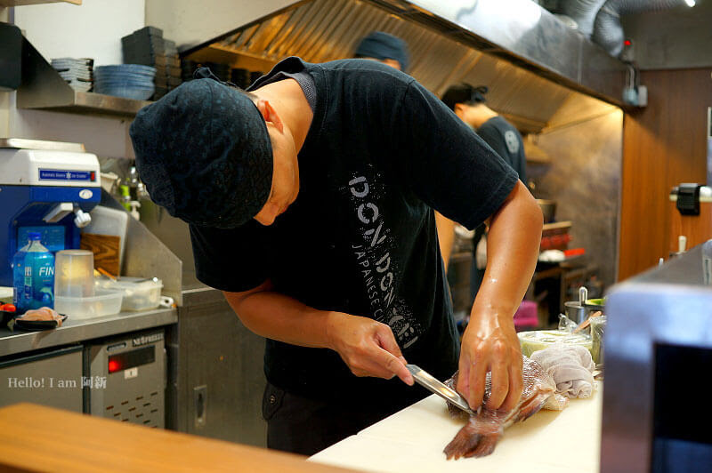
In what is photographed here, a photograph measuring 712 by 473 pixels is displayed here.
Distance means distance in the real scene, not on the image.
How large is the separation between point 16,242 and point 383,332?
2.06m

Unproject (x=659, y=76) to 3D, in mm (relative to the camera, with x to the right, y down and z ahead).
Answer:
(3339, -1765, 7469)

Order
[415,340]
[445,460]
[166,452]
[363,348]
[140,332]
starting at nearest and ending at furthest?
[166,452]
[445,460]
[363,348]
[415,340]
[140,332]

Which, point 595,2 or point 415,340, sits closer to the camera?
point 415,340

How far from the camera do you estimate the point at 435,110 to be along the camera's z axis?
1312mm

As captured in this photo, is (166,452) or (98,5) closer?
(166,452)

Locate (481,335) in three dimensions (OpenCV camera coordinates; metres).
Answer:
(0.21, 0.17, 1.14)

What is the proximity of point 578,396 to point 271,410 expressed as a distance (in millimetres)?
685

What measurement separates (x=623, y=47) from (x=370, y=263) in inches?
279

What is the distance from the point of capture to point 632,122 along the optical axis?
766 cm

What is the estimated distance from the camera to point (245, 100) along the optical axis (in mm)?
1084

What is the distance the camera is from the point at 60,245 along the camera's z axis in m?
2.92

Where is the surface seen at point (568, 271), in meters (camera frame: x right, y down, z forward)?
(2.00, 0.33, 6.41)

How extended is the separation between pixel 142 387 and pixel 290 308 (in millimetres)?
1646

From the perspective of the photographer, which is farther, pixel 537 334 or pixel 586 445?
pixel 537 334

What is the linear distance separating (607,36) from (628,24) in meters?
1.01

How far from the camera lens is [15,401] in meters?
2.33

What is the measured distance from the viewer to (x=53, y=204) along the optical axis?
279cm

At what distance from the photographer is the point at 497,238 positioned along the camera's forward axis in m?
1.29

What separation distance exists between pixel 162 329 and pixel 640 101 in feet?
20.6

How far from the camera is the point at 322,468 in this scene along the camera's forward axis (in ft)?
1.57

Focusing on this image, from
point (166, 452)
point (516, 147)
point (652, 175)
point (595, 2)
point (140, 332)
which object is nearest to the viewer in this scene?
point (166, 452)

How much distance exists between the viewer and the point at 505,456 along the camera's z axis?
1.05 meters
